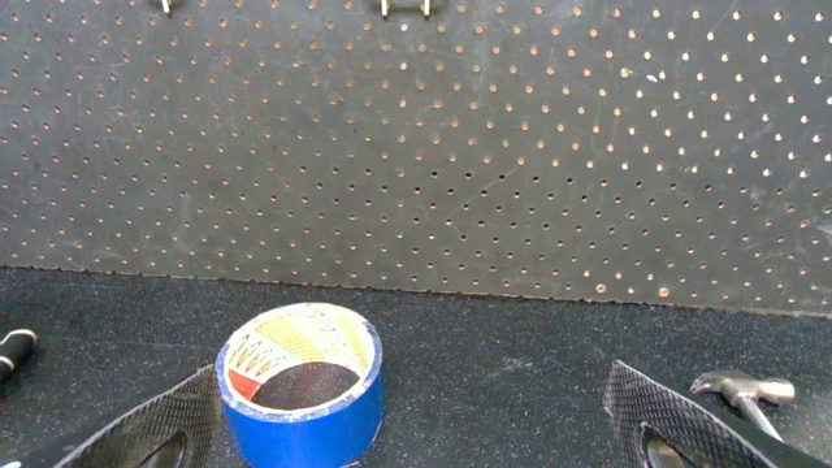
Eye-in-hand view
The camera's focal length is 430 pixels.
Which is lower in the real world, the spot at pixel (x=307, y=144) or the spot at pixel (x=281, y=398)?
The spot at pixel (x=281, y=398) is lower.

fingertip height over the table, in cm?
I'd estimate 15.4 cm.

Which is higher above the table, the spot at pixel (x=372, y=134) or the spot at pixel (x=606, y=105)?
It's the spot at pixel (x=606, y=105).

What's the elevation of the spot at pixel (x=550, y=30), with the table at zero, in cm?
Its height is 20.1 cm.

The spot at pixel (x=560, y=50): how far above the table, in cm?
Its height is 19.0 cm.

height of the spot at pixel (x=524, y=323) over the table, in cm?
Its height is 0.0 cm.

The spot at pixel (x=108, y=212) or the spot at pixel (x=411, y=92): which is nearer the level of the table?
It's the spot at pixel (x=108, y=212).

